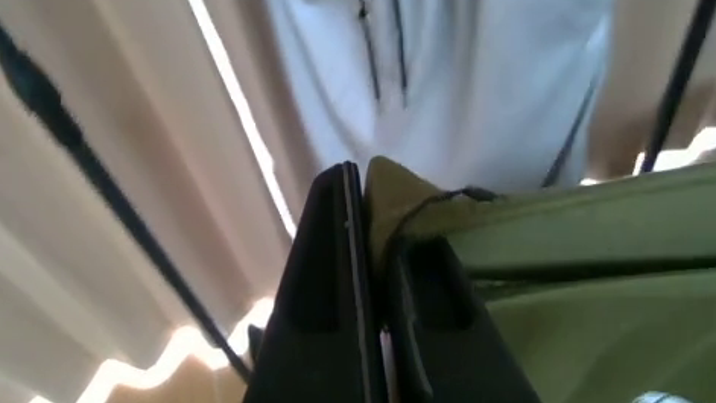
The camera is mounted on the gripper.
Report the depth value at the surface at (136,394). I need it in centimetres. 100.5 cm
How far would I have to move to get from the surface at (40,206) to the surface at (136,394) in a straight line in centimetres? 54.3 cm
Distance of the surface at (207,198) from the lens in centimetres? 76.3 cm
